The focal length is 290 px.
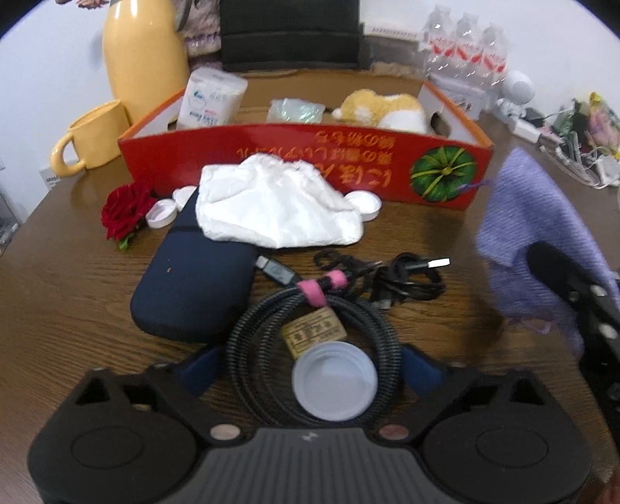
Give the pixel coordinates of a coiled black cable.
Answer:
[248,349]

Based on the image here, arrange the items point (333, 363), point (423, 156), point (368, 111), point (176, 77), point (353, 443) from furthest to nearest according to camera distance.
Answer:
1. point (176, 77)
2. point (368, 111)
3. point (423, 156)
4. point (333, 363)
5. point (353, 443)

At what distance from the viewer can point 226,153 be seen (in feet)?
0.691

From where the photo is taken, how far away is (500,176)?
11.6cm

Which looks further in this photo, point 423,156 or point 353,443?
point 423,156

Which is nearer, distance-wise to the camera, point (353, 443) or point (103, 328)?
point (353, 443)

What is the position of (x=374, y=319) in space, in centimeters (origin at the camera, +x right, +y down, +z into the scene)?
(3.5, 2.2, 15.5)

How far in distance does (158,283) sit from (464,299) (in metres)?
0.201

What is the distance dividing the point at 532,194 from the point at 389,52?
17.37 inches

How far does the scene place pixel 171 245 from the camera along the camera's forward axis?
174 millimetres

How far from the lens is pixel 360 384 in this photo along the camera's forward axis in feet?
0.431

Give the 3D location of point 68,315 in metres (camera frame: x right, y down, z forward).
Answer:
(-0.197, 0.028, 0.170)

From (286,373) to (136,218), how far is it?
0.587 feet

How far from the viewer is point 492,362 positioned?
0.153 metres

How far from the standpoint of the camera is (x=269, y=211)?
0.582ft

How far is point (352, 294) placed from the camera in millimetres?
169

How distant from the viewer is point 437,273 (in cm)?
18.0

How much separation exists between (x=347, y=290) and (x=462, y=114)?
22.9 cm
